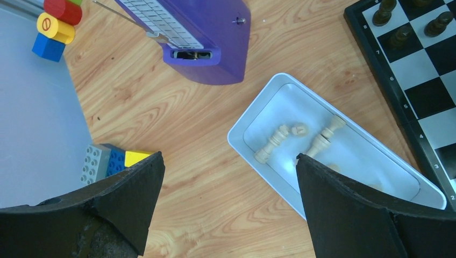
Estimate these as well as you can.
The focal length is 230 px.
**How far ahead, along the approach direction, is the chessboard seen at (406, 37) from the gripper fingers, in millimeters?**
127 mm more.

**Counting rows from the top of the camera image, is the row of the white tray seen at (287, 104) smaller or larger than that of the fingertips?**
The row number is smaller for the white tray seen at (287, 104).

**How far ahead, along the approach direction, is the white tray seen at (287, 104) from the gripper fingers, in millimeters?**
130 mm more.

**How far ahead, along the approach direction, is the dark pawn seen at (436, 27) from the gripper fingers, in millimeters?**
131 mm more.

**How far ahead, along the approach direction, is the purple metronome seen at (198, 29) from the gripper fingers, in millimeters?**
136 mm more.

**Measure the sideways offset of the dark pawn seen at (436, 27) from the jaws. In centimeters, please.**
19.2 cm right, approximately.

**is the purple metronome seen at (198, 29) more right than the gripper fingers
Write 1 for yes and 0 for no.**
0

